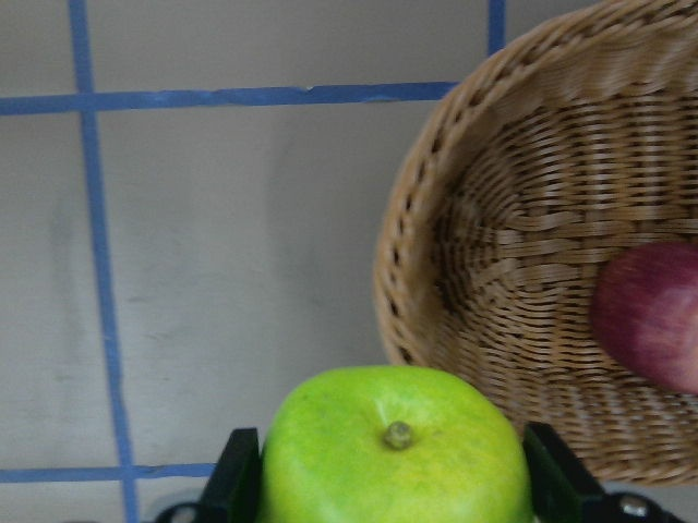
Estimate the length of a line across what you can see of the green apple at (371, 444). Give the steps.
Real size ≈ 7.2 cm
Opposite edges: (264, 444), (520, 444)
Size in pixels = 520 - 264 = 256 px
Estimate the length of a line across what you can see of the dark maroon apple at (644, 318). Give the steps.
Real size ≈ 7.0 cm
Opposite edges: (644, 245), (644, 376)
Size in pixels = 376 - 245 = 131 px
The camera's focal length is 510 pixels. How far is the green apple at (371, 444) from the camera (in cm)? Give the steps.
Distance from the camera = focal length × real size / size in pixels = 510 × 7.2 / 256 = 14.3 cm
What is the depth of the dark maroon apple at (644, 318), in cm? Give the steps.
Distance from the camera = focal length × real size / size in pixels = 510 × 7.0 / 131 = 27.3 cm
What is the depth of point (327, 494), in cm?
12.2
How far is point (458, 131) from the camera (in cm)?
22.7
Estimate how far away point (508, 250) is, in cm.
30.1
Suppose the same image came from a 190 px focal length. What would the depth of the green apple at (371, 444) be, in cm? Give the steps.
Distance from the camera = focal length × real size / size in pixels = 190 × 7.2 / 256 = 5.3 cm
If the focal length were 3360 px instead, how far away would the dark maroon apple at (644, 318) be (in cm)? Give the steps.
Distance from the camera = focal length × real size / size in pixels = 3360 × 7.0 / 131 = 179.5 cm
